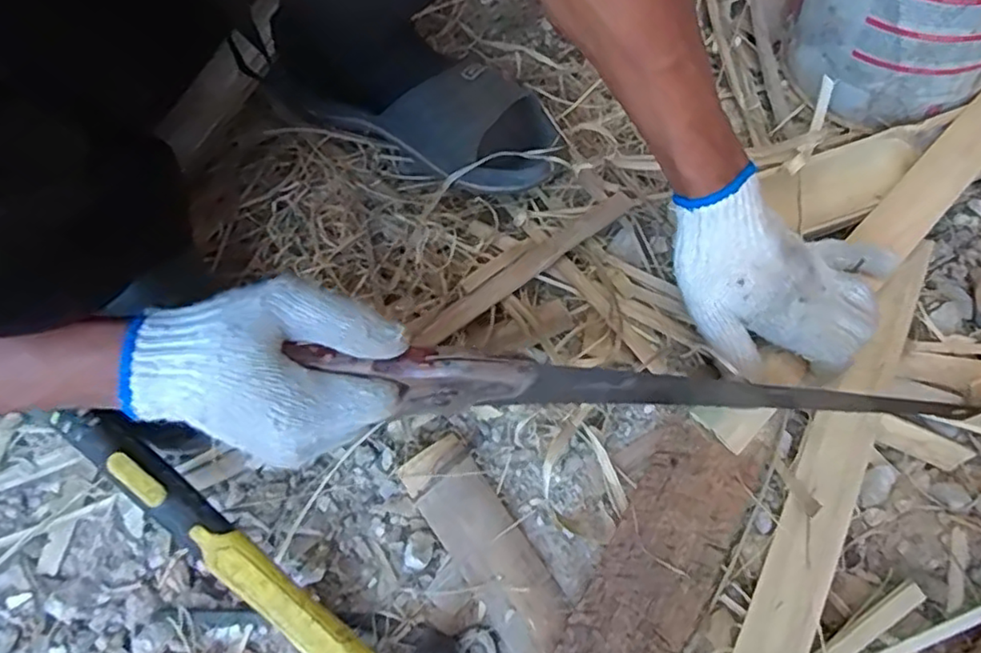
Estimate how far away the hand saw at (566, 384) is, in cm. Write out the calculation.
Endpoints: (300, 366), (980, 411)
Physical size ≈ 40.0 cm
Apparent size = √((980 − 300)² + (411 − 366)²) = 681 px
Focal length ≈ 640 px
Depth = focal length × physical size ÷ apparent size = 640 × 40.0 ÷ 681 = 37.6 cm
